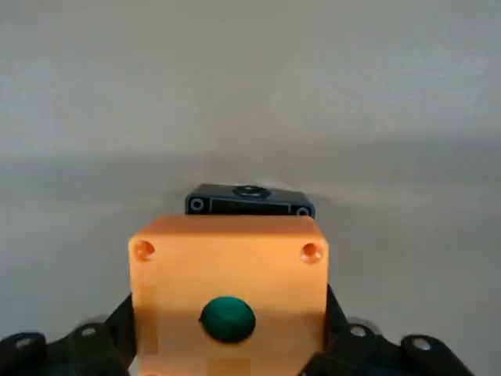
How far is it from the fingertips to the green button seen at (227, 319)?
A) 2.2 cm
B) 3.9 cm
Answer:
B)
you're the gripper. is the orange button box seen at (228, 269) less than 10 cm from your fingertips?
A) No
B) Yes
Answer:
B)
